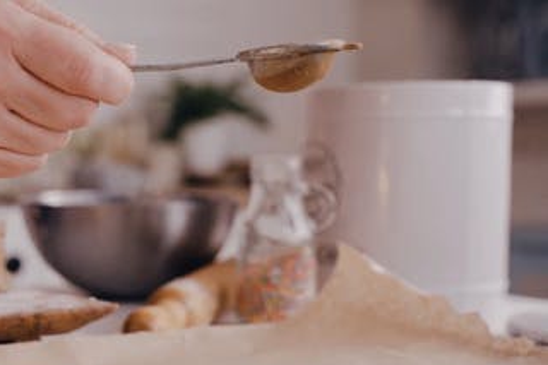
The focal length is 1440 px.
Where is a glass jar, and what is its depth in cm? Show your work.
Pixel: (279, 240)
Edges: (268, 321), (293, 156)
Span in the image = √((293 − 268)² + (321 − 156)²) = 167 px
Real span ≈ 13.4 cm
Distance from the camera = focal length × real span ÷ span in the image = 1440 × 13.4 ÷ 167 = 115.5 cm
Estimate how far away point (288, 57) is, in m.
0.959
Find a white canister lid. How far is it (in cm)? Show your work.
Pixel: (413, 100)
Edges: (310, 101), (511, 98)
Span in the image = √((511 − 310)² + (101 − 98)²) = 201 px
Real span ≈ 16.1 cm
Distance from the camera = focal length × real span ÷ span in the image = 1440 × 16.1 ÷ 201 = 115.3 cm
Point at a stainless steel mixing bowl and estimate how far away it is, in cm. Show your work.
Pixel: (125, 237)
Edges: (31, 237), (225, 237)
Span in the image = 225 − 31 = 194 px
Real span ≈ 16.5 cm
Distance from the camera = focal length × real span ÷ span in the image = 1440 × 16.5 ÷ 194 = 122.5 cm
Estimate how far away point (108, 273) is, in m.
1.230
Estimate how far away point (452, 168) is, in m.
1.157
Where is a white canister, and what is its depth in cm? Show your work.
Pixel: (423, 179)
Edges: (370, 83), (487, 299)
Span in the image = √((487 − 370)² + (299 − 83)²) = 246 px
Real span ≈ 19.8 cm
Distance from the camera = focal length × real span ÷ span in the image = 1440 × 19.8 ÷ 246 = 115.9 cm
